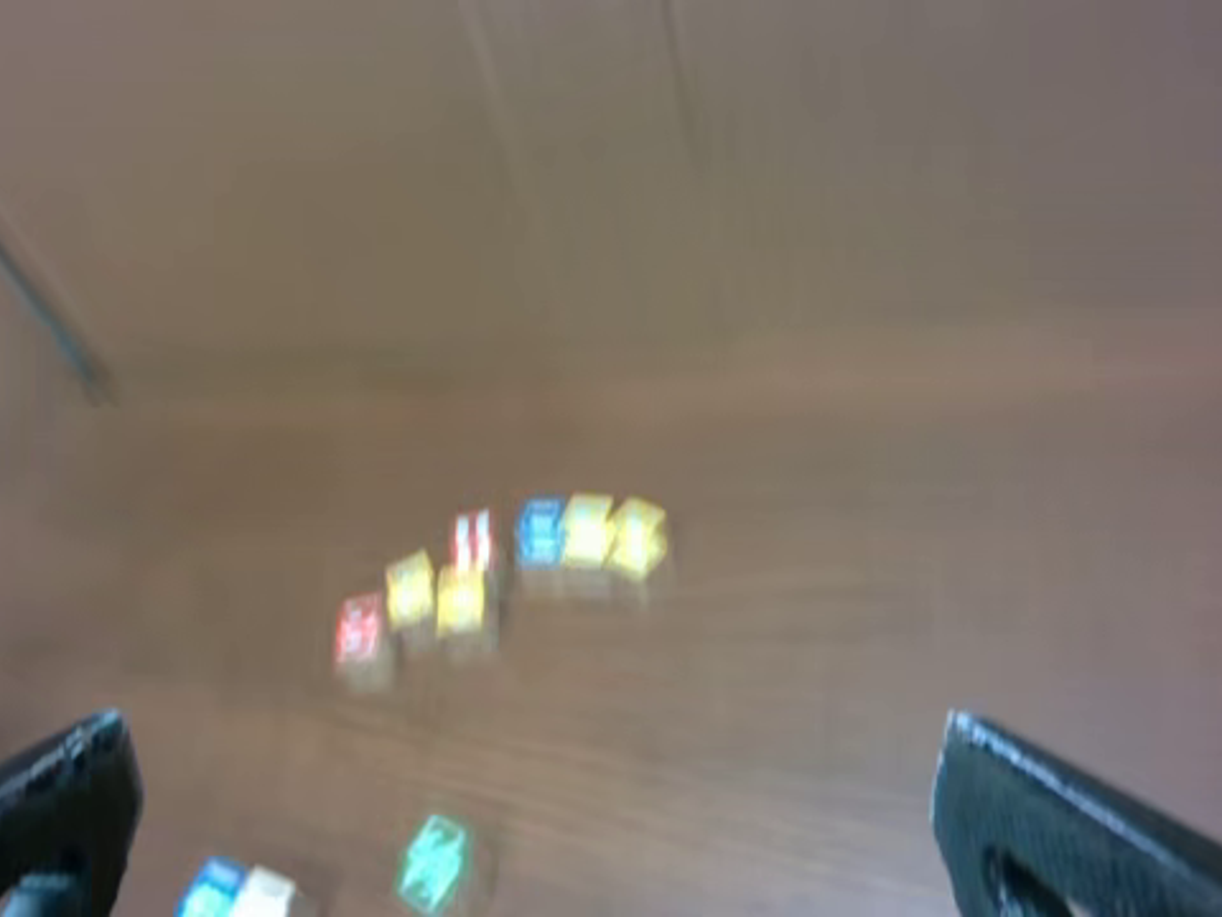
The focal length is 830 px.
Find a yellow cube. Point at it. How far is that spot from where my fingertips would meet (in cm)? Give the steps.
Where the fingertips would meet: at (530, 758), depth ≈ 9.5 cm
Yellow cube: at (586, 526), depth ≈ 52.3 cm
Forward = object depth - fingertip depth = 52.3 - 9.5 = 42.8 cm
Right of the fingertips ≈ 3.5 cm
Down from the fingertips ≈ 1.0 cm
Straight-line distance = sqrt(forward^2 + right^2 + down^2) = sqrt(42.8^2 + 3.5^2 + 1.0^2) = 43.0 cm
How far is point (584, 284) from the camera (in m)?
0.68
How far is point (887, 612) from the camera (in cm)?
44.2
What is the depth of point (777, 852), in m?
0.37
